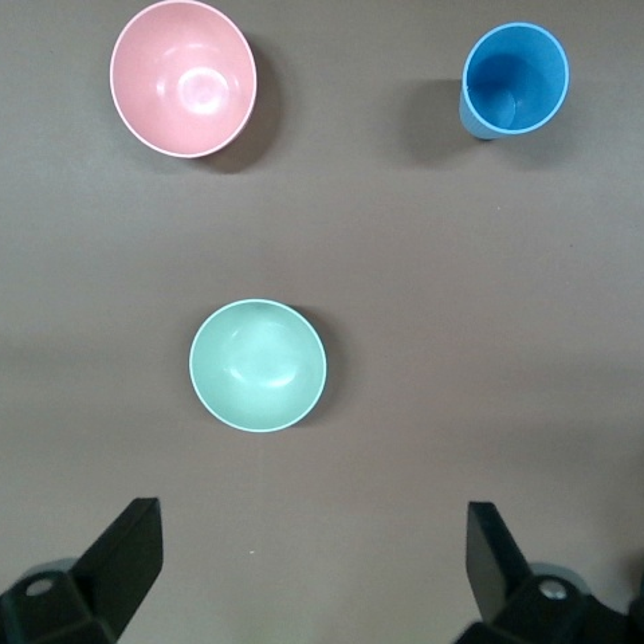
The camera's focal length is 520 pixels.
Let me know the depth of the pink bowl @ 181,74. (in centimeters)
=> Approximately 51.2 cm.
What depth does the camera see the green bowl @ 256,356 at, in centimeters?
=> Its depth is about 56.4 cm.
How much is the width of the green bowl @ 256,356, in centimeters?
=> 13.7 cm
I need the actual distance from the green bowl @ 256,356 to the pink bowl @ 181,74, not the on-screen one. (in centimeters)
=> I'd say 29.5 cm.
